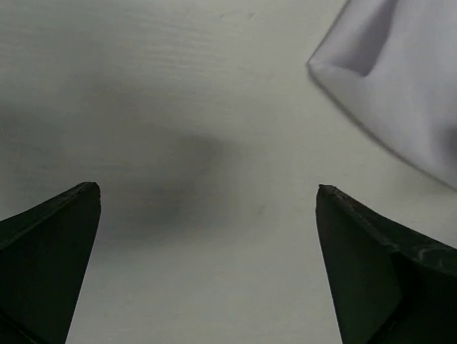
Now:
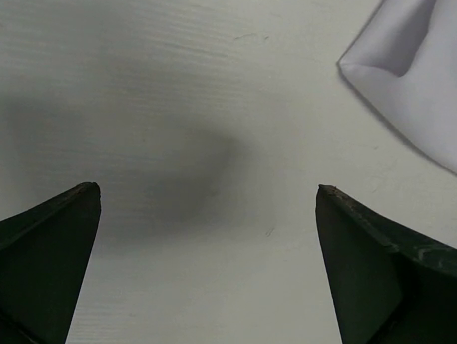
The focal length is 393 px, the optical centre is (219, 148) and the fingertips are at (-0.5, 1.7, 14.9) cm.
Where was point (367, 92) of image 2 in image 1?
[335, 91]
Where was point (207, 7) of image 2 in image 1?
[183, 18]
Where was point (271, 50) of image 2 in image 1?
[244, 54]
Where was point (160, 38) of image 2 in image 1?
[142, 51]
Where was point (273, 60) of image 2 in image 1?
[247, 63]
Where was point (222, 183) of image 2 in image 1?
[205, 183]
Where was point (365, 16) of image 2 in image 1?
[330, 19]
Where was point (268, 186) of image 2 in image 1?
[250, 185]
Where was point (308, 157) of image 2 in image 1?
[285, 155]
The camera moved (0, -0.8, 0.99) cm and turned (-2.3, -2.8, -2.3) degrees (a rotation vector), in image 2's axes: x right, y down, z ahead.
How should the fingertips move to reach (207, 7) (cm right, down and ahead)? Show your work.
In image 1: (183, 18)
Lens distortion: small
Corrected for the turn = (183, 18) rotated by (2.3, 2.8, 2.3) degrees = (208, 0)
Disparity in y = 0 - 7 = -7 px, too small to triangulate
Depth by eye: about 16.7 cm
Right of the camera = (x - centre x) * depth / focal length = (207 - 219) * 16.7 / 393 = -0.5 cm
Down from the camera = (y - centre y) * depth / focal length = (7 - 148) * 16.7 / 393 = -6.0 cm
Offset = (right, down, depth) - fingertips = (-0.5, -6.0, 16.7) - (-0.5, 1.7, 14.9) = (0.0, -7.7, 1.8) cm
Is that point where the fingertips would close? no
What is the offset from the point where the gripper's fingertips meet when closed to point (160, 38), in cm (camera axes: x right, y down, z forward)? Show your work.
In image 1: (142, 51)
Lens distortion: small
Corrected for the turn = (142, 51) rotated by (2.3, 2.8, 2.3) degrees = (165, 32)
Disparity in y = 32 - 38 = -6 px, too small to triangulate
Depth by eye: about 16.9 cm
Right of the camera = (x - centre x) * depth / focal length = (160 - 219) * 16.9 / 393 = -2.5 cm
Down from the camera = (y - centre y) * depth / focal length = (38 - 148) * 16.9 / 393 = -4.7 cm
Offset = (right, down, depth) - fingertips = (-2.5, -4.7, 16.9) - (-0.5, 1.7, 14.9) = (-2.0, -6.4, 2.0) cm
Is that point where the fingertips would close? no
